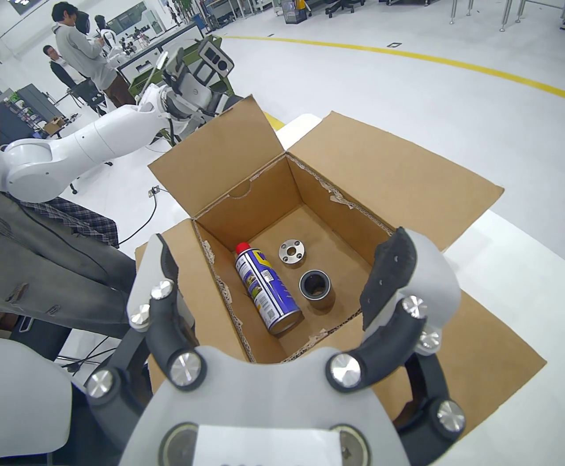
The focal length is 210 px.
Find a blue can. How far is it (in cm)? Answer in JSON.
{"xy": [264, 286], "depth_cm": 37.5}
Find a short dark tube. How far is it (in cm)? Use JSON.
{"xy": [315, 286], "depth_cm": 37.2}
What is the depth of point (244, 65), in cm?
309.4
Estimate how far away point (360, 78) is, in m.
1.94
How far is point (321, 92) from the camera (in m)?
2.00
